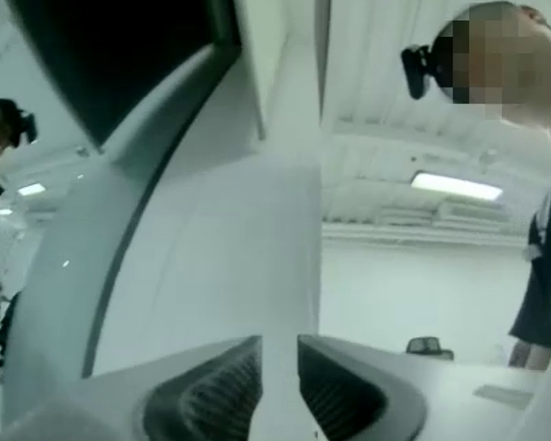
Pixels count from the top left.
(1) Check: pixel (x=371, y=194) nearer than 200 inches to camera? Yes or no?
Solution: Yes
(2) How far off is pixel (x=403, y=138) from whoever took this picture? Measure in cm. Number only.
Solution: 146.3
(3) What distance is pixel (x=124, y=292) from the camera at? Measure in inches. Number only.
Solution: 10.8
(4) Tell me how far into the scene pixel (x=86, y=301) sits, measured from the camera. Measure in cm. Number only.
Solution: 26.4
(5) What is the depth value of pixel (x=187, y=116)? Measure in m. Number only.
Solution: 0.521
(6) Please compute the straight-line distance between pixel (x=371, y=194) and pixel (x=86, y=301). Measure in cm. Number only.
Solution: 251.0
